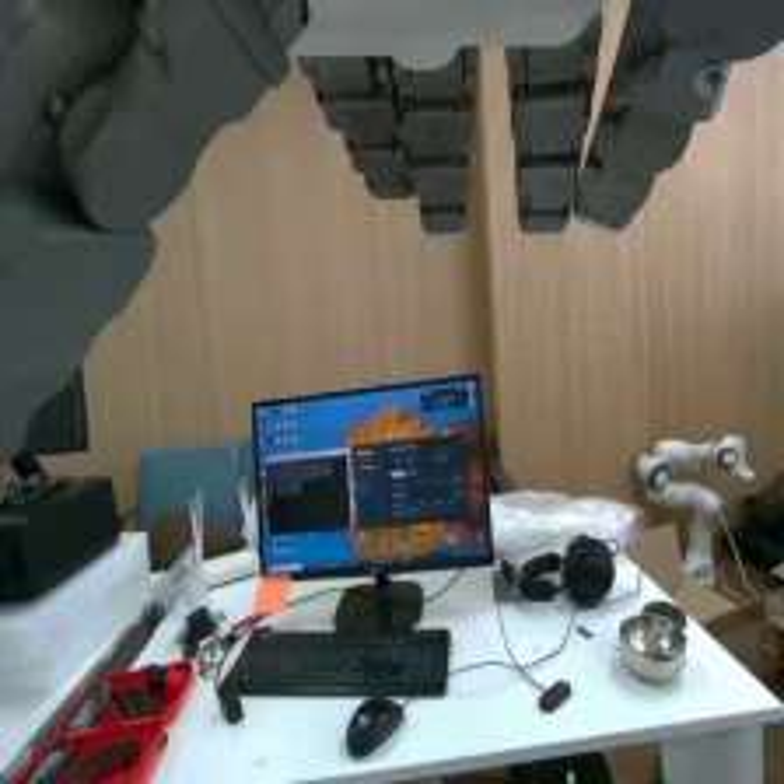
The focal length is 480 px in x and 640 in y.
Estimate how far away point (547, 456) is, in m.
2.644
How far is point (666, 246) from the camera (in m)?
2.695
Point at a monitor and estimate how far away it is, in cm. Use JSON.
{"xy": [379, 484], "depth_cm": 111.3}
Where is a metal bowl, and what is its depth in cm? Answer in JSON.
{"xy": [652, 645], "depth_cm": 84.1}
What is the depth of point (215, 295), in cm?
277.7
